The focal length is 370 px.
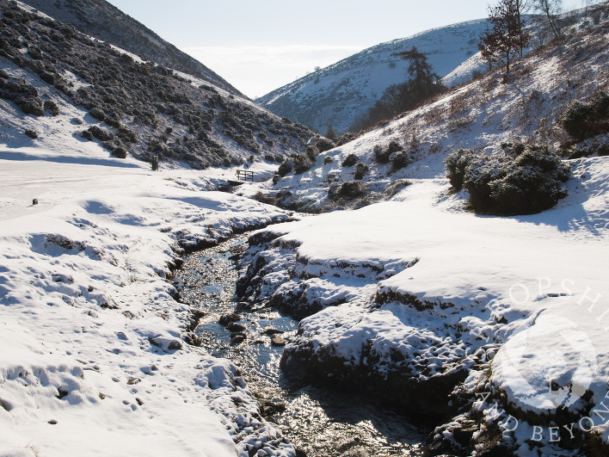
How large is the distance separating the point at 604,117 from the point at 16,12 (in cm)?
6676

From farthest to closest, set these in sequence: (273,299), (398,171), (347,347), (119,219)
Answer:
1. (398,171)
2. (119,219)
3. (273,299)
4. (347,347)

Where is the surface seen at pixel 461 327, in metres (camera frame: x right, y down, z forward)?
(3.37, 2.12, 7.87)

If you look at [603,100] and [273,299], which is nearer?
[273,299]

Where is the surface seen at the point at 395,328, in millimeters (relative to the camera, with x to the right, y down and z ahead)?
(2128, 2336, 8586)

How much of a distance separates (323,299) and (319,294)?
1.04 ft

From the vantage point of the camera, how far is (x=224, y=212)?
2523 centimetres

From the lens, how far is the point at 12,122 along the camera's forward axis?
3397cm

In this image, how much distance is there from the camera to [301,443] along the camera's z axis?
22.5ft

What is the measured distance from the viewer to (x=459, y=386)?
22.9ft

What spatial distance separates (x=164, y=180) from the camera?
30.7m

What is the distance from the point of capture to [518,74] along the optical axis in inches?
1180

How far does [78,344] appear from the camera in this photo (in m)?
8.08

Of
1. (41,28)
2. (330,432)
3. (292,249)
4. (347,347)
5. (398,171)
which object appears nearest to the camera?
(330,432)

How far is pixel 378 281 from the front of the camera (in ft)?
35.9

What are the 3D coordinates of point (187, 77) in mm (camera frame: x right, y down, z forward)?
(-22855, -29547, 71872)

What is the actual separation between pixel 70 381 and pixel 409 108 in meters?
45.7

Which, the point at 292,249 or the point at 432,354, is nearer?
the point at 432,354

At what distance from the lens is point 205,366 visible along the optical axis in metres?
8.63

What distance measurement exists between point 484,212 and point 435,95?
31.1 meters

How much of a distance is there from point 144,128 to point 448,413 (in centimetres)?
4876

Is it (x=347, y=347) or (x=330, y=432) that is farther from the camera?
(x=347, y=347)

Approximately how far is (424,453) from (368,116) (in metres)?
76.6
